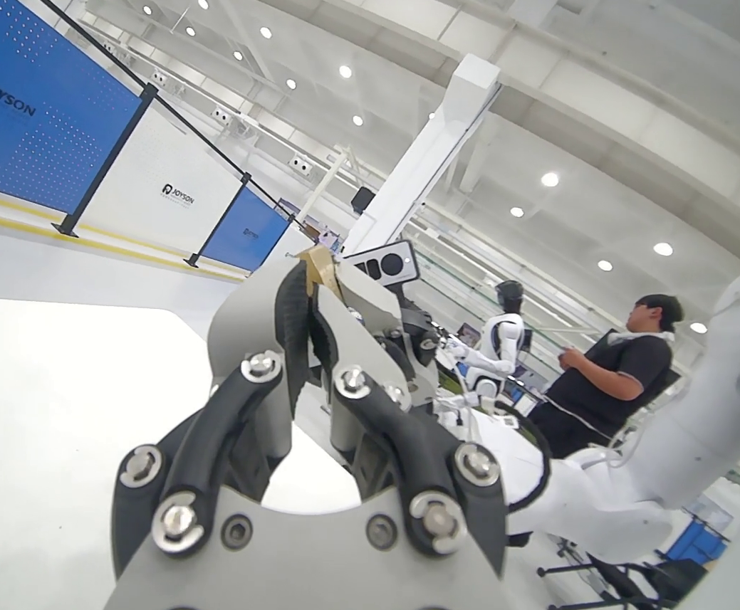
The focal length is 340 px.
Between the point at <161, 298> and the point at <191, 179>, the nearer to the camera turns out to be the point at <161, 298>.
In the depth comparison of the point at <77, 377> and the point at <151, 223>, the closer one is the point at <77, 377>.
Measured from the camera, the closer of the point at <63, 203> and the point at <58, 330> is the point at <58, 330>.
